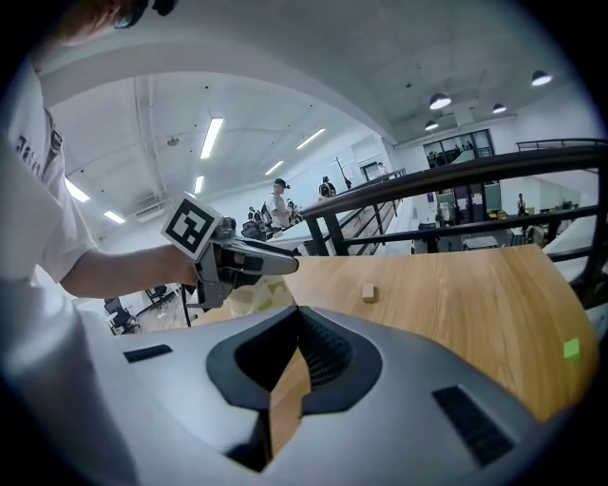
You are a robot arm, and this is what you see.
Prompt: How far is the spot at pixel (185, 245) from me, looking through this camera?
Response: 14.8 cm

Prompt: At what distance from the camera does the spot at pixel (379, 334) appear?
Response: 6.1 cm

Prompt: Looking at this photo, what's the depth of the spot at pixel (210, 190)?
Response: 462.6 cm

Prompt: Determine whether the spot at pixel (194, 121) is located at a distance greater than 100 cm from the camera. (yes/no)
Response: yes

